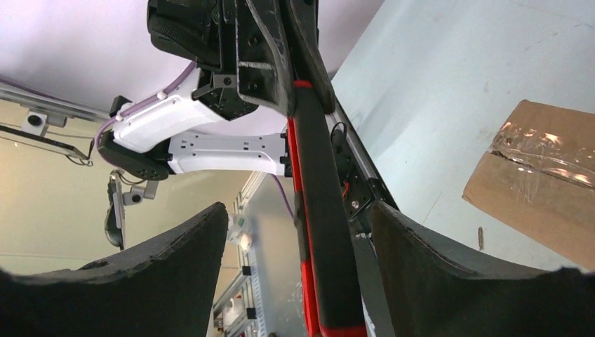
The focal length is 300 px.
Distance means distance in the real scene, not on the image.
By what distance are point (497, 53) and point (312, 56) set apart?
358mm

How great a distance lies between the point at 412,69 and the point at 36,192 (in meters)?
1.124

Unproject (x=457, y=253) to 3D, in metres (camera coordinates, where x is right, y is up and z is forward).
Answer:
(0.042, -0.023, 0.080)

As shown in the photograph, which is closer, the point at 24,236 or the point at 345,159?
the point at 345,159

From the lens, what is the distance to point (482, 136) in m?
0.392

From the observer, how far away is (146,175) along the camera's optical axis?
0.506 metres

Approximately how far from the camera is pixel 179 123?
402mm

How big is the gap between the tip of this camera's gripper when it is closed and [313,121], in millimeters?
42

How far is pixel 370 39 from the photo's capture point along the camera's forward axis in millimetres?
641

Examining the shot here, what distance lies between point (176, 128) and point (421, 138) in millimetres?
365

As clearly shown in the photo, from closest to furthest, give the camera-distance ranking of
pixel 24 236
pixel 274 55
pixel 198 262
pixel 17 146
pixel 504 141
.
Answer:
1. pixel 198 262
2. pixel 274 55
3. pixel 504 141
4. pixel 17 146
5. pixel 24 236

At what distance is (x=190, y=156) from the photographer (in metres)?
0.496

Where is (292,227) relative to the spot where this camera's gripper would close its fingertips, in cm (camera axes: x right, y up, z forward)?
(-1.7, -12.5, 59.3)

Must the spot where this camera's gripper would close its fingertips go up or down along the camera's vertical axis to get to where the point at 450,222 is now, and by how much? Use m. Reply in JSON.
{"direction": "down", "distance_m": 0.054}

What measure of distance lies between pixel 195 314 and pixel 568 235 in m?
0.240

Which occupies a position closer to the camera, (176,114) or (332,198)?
(332,198)

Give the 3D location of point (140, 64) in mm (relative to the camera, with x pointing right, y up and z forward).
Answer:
(-358, 234, 673)

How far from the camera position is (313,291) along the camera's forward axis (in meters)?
0.119

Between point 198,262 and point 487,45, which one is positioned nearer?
point 198,262

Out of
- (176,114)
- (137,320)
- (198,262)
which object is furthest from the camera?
(176,114)

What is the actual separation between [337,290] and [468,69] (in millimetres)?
436

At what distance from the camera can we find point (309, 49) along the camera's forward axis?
6.63 inches

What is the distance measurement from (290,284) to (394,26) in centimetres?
59.5

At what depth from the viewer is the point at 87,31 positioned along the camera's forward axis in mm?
604

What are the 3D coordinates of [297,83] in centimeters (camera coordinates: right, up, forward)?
(-0.1, 4.5, 16.1)

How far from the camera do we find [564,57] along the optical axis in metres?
0.332

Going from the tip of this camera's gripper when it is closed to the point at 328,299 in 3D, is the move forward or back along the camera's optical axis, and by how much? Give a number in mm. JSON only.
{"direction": "back", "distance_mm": 42}
